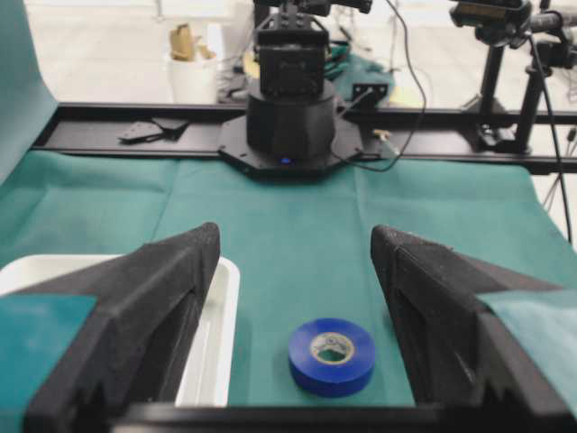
Query: Can you tell how far pixel (314, 139) is from the camera?
1: 80 centimeters
2: 42 centimeters
3: 153 centimeters
4: 22 centimeters
Result: 1: 80 centimeters
Query: Pixel (177, 91) or pixel (297, 207): which one is farther away from the camera?
1: pixel (297, 207)
2: pixel (177, 91)
Result: 2: pixel (177, 91)
Query: Is distance camera to pixel (446, 78) smaller than 100 centimeters?
1: No
2: Yes
Result: 1: No
Query: Can you tell how far pixel (196, 46) is from the camera?
1: 488 centimeters
2: 289 centimeters
3: 171 centimeters
Result: 2: 289 centimeters
Query: What distance separates pixel (455, 67) from the camera?
1: 569 centimeters
2: 330 centimeters
Result: 2: 330 centimeters
